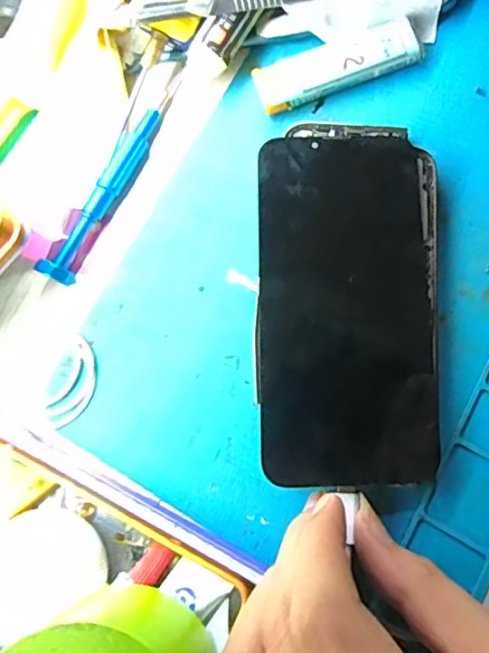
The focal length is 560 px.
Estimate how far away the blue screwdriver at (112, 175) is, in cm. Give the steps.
Opposite edges: (176, 60), (54, 279)
Real size across the view ≈ 11.7 cm
Size in the image = √((176 - 54)² + (279 - 60)²) = 251 px
Distance from the camera = focal length · real size / size in the image = 560 · 11.7 / 251 = 26.1 cm
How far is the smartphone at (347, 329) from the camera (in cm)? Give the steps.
Opposite edges: (347, 125), (347, 486)
Real size across the view ≈ 14.8 cm
Size in the image = 486 - 125 = 361 px
Distance from the camera = focal length · real size / size in the image = 560 · 14.8 / 361 = 23.0 cm
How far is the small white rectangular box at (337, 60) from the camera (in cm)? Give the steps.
Opposite edges: (257, 94), (417, 38)
Real size across the view ≈ 7.9 cm
Size in the image = √((417 - 257)² + (94 - 38)²) = 170 px
Distance from the camera = focal length · real size / size in the image = 560 · 7.9 / 170 = 26.0 cm
